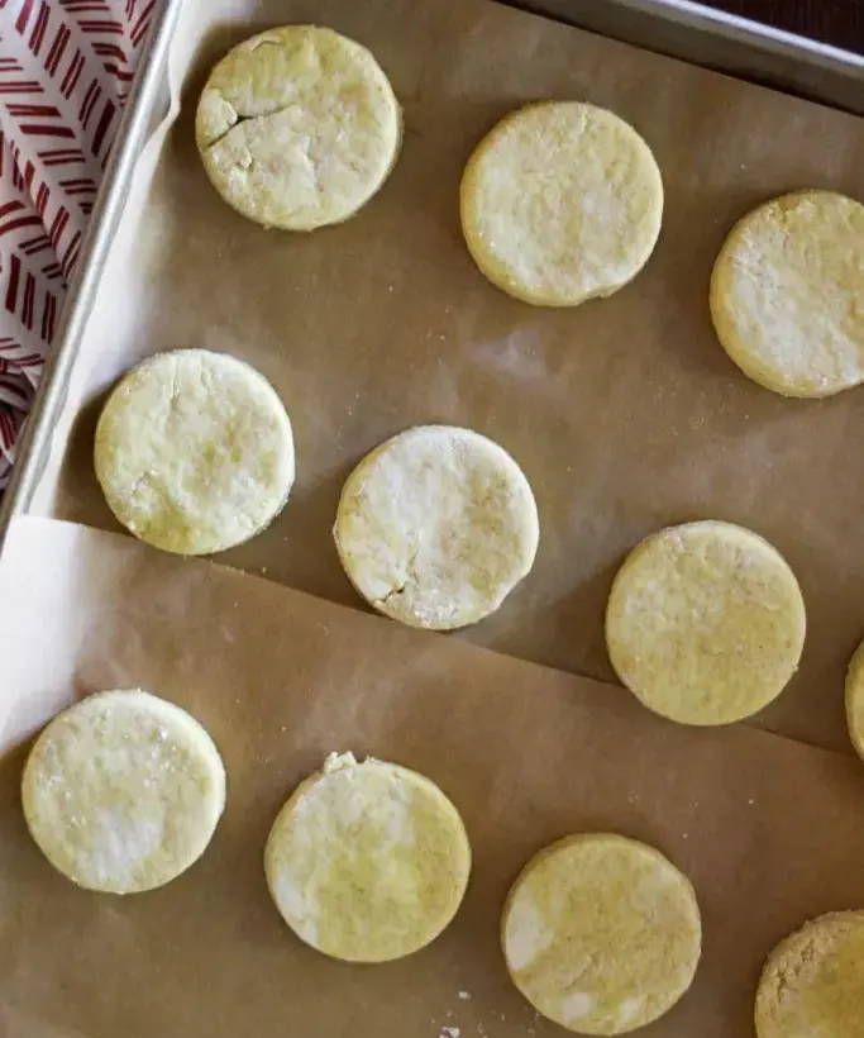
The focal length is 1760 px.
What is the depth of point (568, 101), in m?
0.549
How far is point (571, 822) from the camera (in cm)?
55.2
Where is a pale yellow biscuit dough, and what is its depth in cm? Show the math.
Pixel: (368, 860)
Edges: (308, 779), (426, 943)
Size in the image = √((426 − 308)² + (943 − 779)²) = 202 px
Physical size ≈ 6.3 cm
Distance = focal length × physical size ÷ size in the image = 1760 × 6.3 ÷ 202 = 54.9 cm
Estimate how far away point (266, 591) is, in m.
0.549
